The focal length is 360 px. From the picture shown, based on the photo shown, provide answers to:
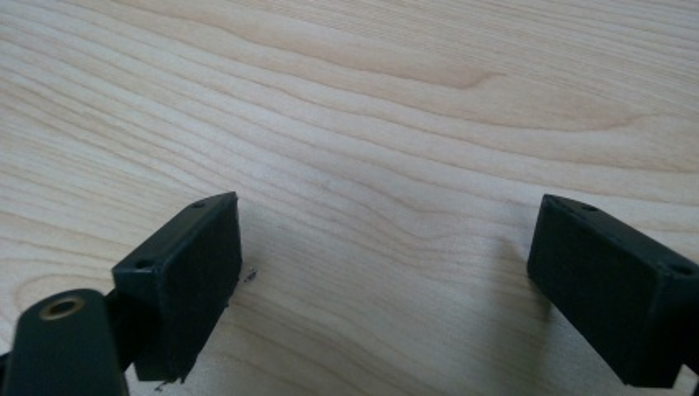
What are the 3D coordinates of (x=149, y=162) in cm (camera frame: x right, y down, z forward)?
(-6.7, -1.2, 12.0)

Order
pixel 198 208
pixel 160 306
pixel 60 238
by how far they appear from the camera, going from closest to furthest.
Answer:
pixel 160 306 → pixel 198 208 → pixel 60 238

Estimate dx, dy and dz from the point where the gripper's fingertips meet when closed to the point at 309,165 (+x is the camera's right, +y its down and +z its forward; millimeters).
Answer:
(-22, -17, 5)

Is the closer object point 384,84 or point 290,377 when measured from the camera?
point 290,377

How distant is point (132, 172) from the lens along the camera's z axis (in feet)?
0.387

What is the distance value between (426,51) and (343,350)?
11.3 cm

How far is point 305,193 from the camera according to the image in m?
0.113

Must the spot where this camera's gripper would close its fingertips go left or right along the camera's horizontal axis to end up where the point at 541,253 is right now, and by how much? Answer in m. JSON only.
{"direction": "right", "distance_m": 0.037}

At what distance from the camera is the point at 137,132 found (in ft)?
0.411

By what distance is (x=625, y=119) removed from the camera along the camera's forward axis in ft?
0.405

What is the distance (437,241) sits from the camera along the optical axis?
105 millimetres

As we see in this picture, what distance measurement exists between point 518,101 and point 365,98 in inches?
2.17

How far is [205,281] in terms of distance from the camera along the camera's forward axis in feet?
0.247

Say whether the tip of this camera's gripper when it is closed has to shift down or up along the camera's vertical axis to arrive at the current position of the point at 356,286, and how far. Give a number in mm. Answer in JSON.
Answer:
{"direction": "down", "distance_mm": 18}

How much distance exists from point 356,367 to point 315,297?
21 mm

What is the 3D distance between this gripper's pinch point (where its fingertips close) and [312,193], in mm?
22

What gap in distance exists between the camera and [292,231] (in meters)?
0.107

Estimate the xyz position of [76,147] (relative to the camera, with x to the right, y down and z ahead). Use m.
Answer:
(-0.094, -0.017, 0.123)

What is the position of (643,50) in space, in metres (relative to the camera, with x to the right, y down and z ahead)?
(0.115, -0.058, 0.139)

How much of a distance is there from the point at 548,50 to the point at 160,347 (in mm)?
160

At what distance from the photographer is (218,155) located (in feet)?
0.395

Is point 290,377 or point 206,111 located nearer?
point 290,377

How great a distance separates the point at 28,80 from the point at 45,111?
20 mm

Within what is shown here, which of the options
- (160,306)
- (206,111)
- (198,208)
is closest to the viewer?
(160,306)

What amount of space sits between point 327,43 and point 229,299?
0.104 metres

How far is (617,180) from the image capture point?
0.369 ft

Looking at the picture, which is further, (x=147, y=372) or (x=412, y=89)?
(x=412, y=89)
